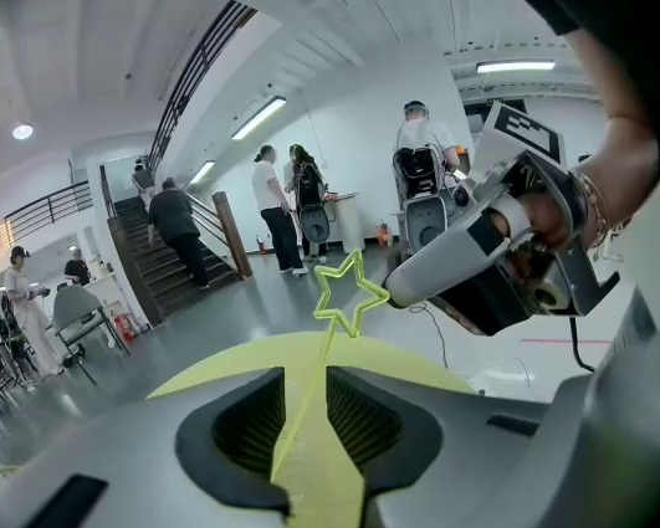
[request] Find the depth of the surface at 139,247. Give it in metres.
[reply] 2.231 m
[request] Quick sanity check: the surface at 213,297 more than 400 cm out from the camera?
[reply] no
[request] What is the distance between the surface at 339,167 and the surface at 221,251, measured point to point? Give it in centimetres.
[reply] 241.0 cm
